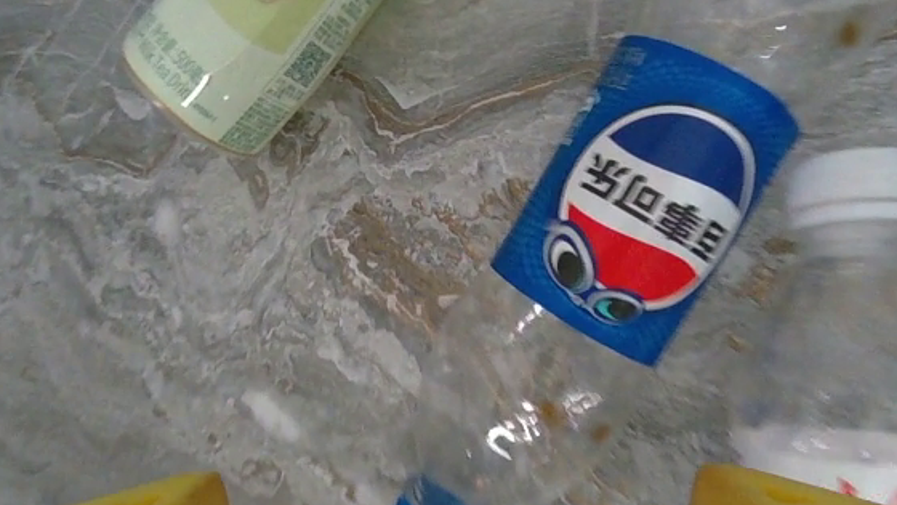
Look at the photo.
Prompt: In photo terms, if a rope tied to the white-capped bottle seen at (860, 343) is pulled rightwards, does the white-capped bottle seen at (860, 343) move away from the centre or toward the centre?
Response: away from the centre

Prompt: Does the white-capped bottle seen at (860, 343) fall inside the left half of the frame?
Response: no

